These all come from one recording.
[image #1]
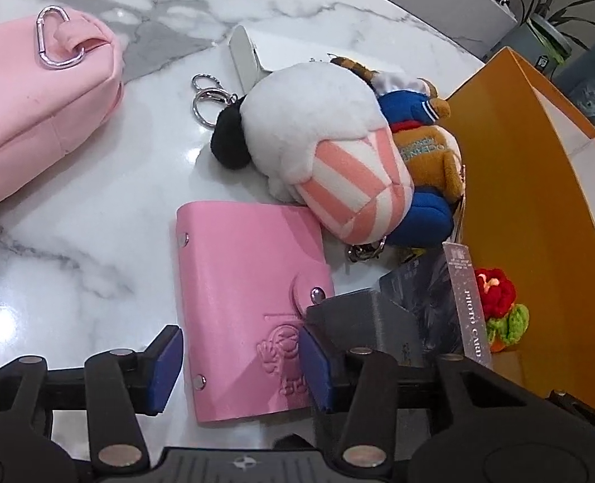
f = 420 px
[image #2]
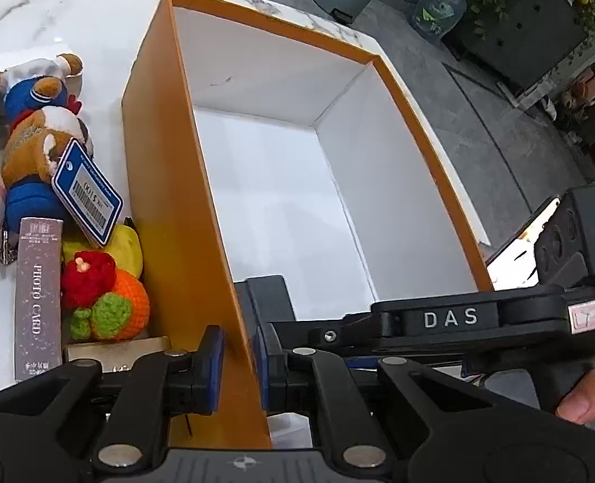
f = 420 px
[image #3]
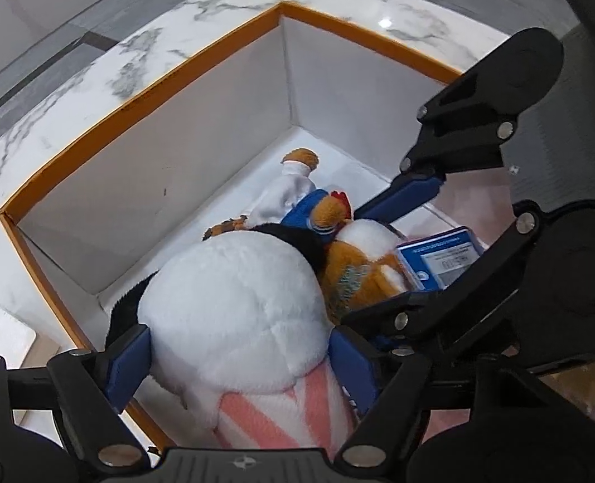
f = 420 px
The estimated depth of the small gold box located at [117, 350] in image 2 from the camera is 18.7cm.
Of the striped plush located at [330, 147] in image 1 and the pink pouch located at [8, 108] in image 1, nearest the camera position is the pink pouch.
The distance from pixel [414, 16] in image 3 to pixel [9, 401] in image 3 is 45.9cm.
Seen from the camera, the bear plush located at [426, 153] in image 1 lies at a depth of 22.6cm.
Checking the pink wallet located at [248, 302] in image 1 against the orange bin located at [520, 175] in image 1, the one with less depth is the pink wallet.
